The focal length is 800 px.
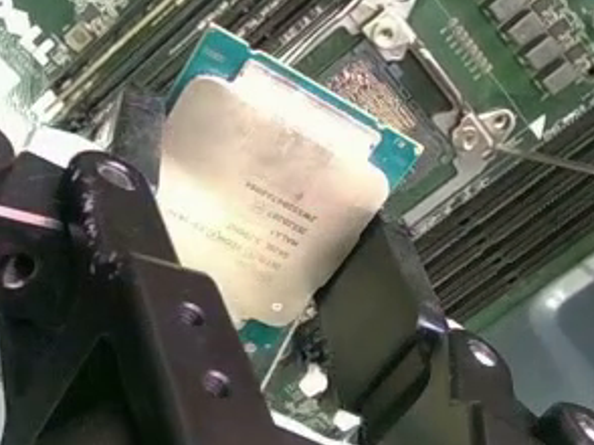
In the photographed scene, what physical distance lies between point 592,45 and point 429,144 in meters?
0.06

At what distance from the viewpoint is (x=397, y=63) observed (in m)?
0.27

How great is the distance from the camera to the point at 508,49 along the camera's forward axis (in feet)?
0.89

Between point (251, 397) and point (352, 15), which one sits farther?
point (352, 15)

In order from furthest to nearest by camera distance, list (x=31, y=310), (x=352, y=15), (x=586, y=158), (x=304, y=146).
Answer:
1. (x=586, y=158)
2. (x=352, y=15)
3. (x=304, y=146)
4. (x=31, y=310)

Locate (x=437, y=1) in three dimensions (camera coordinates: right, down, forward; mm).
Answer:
(44, -70, 262)

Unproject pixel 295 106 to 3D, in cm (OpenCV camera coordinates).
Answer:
(0.0, -2.0, 13.9)

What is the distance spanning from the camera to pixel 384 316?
13.6cm

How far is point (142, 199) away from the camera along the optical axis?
0.355 feet

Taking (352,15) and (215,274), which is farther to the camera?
(352,15)

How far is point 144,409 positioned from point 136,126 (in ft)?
0.23

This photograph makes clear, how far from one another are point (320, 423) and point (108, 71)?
16.2cm

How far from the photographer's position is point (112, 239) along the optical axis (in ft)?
0.31

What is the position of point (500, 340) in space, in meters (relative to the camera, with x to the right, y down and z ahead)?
(0.073, 0.043, 0.302)

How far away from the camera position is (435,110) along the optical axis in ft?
0.90

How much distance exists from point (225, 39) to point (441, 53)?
0.487 ft

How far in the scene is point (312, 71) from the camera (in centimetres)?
26.5

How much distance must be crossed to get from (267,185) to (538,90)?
163 millimetres

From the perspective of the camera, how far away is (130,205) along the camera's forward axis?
0.342ft

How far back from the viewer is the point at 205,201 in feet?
0.47

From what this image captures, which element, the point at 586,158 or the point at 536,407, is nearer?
the point at 536,407

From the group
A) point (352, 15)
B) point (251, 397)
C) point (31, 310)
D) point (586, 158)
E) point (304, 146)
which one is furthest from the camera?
point (586, 158)
